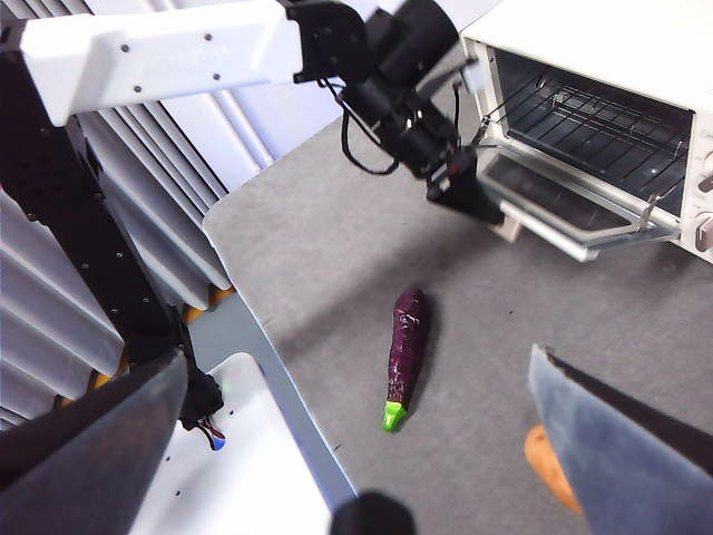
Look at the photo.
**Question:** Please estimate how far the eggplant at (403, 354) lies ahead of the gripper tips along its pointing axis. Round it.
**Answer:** About 38 cm

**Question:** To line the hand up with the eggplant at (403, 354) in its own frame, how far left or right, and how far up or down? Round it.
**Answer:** 4 cm right, then 22 cm down

